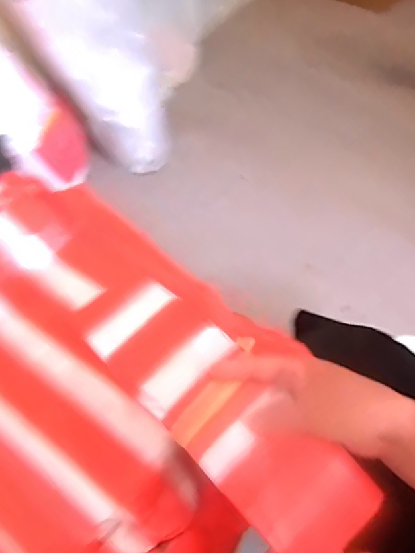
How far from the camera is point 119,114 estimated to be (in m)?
1.230

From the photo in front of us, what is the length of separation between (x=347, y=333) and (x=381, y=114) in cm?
135.1

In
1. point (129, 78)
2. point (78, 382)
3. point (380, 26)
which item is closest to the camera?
point (78, 382)

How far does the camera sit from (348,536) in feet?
1.144

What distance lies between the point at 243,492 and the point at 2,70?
1006 mm

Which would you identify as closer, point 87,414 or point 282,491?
point 282,491

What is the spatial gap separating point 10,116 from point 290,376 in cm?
94.7

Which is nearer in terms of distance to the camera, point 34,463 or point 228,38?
point 34,463

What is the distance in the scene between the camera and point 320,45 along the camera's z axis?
1726 mm

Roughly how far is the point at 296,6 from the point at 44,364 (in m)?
1.708

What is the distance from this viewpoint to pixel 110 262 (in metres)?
0.548

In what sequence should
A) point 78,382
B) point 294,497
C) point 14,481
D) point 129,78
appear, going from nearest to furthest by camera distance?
1. point 294,497
2. point 14,481
3. point 78,382
4. point 129,78

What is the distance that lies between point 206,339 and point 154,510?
161 mm

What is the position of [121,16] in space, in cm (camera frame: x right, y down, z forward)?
(-20.9, -62.7, 114.9)

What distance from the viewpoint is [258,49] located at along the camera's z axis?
162.9cm

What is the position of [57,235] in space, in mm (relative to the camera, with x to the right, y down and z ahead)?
(-182, -49, 558)

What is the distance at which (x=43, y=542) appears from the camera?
38.2cm

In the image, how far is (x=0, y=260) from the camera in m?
0.529

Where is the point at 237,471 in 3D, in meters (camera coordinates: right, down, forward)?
(0.025, 0.161, 0.368)

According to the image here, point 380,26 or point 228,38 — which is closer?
point 228,38

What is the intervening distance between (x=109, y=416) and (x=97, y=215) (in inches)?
10.53

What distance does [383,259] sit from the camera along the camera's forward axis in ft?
4.289

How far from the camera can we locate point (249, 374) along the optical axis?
1.277ft
